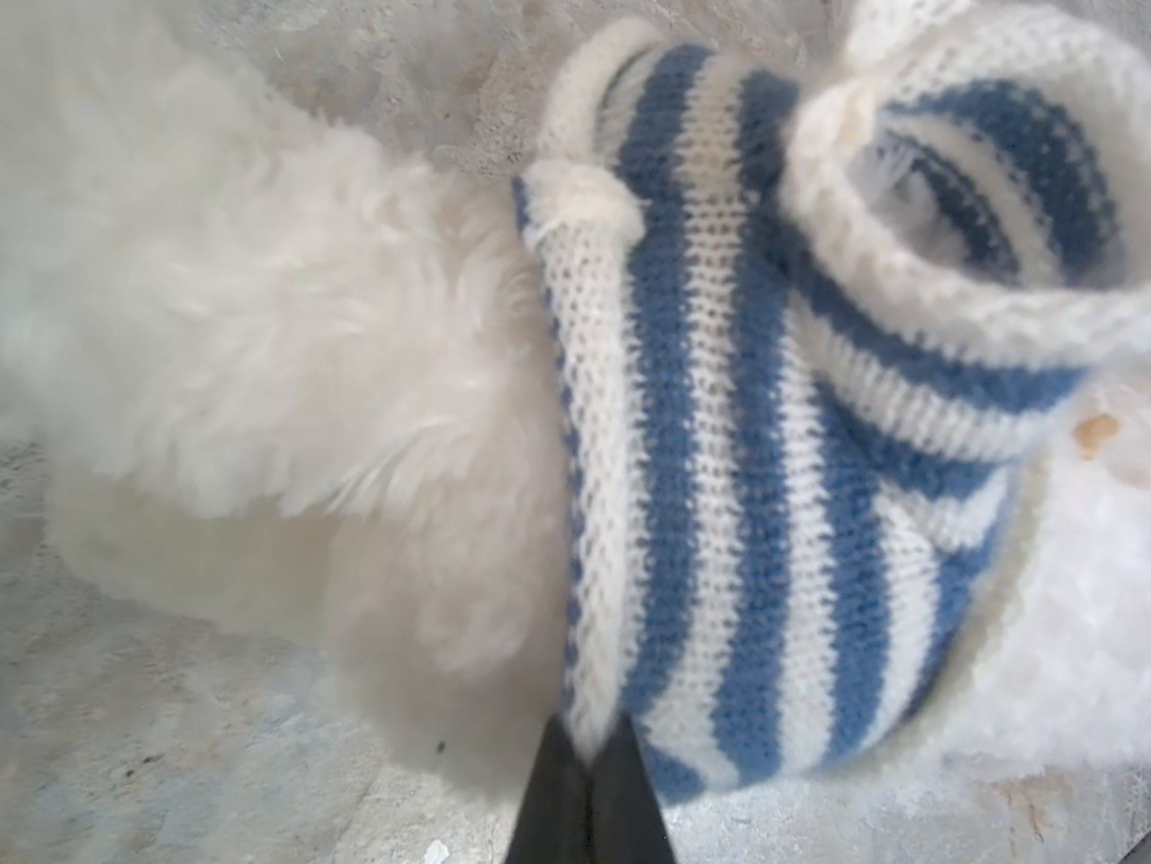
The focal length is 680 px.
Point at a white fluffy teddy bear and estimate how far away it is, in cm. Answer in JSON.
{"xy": [777, 438], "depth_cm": 8.2}
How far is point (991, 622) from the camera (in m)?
0.090
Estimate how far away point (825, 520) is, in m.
0.082
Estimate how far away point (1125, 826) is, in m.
0.271
